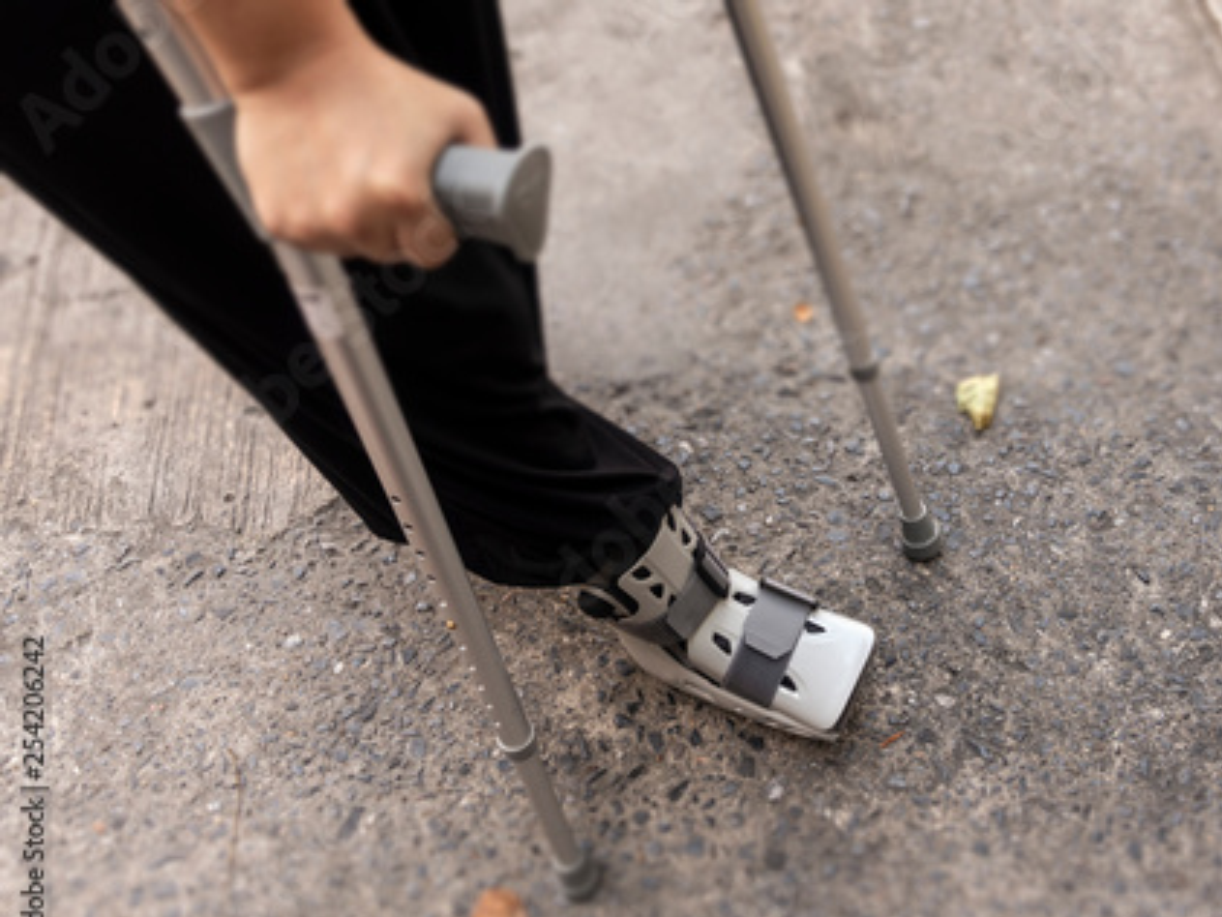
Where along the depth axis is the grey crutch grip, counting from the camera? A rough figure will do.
~73cm.
